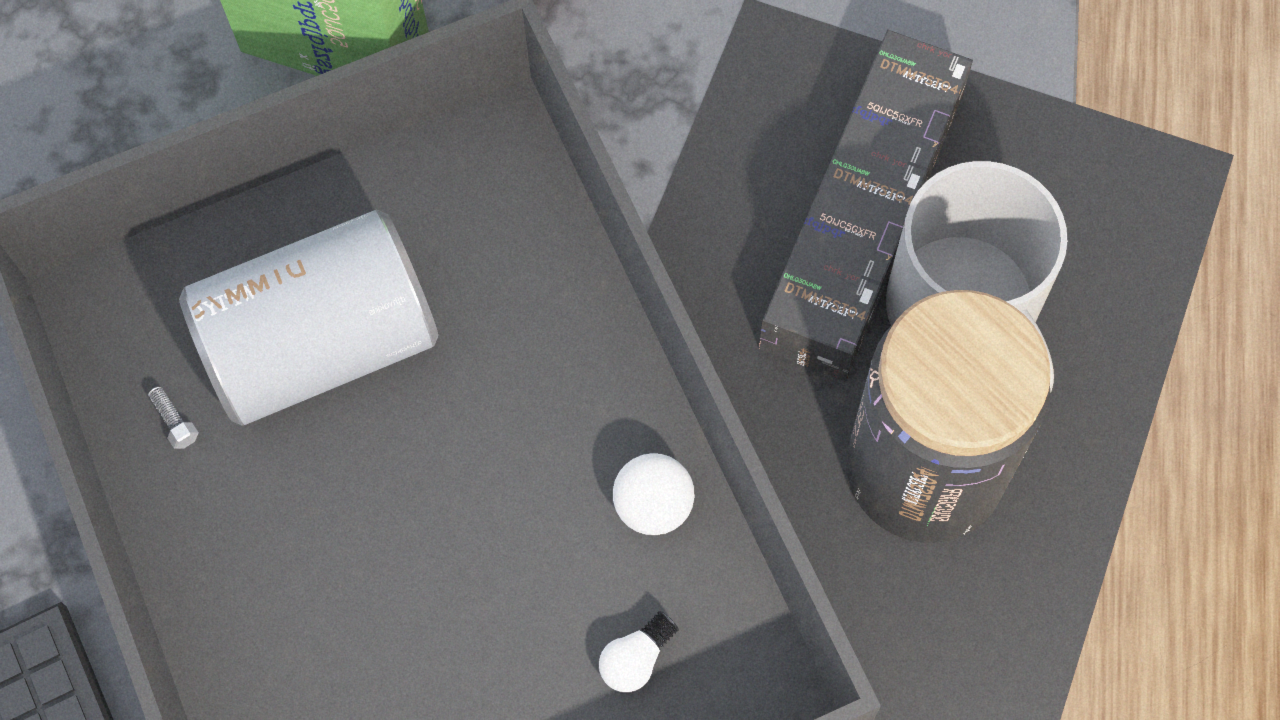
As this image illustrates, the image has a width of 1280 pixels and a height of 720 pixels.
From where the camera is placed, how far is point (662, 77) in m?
1.079

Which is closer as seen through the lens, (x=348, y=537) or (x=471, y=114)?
(x=348, y=537)

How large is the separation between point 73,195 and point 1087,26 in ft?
3.659

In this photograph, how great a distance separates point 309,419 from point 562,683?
18.8 cm

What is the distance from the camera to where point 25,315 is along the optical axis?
981 millimetres

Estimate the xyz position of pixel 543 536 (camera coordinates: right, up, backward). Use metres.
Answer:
(-0.048, -0.087, -0.985)

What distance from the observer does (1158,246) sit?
1.040 m

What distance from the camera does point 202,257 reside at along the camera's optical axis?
3.414ft

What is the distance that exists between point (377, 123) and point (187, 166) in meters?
0.104

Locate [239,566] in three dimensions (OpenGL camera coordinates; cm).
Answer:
(-19.8, -10.2, -98.1)

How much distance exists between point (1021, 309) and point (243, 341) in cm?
37.1

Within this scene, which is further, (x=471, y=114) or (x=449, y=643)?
(x=471, y=114)

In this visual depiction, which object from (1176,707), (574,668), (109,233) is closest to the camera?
(574,668)

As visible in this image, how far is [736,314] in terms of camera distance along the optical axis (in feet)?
3.375

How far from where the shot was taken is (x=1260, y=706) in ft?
5.266

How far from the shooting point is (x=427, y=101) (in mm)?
1052

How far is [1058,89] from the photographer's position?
1074 millimetres
